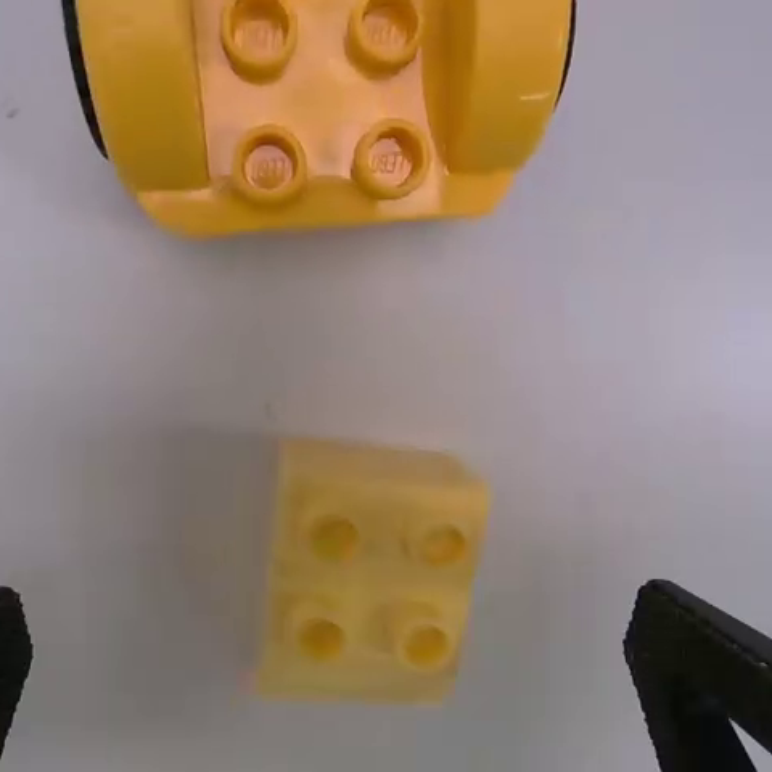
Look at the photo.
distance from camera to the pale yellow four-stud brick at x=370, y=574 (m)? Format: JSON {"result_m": 0.095}
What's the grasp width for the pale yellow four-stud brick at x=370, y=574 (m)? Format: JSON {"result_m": 0.031}
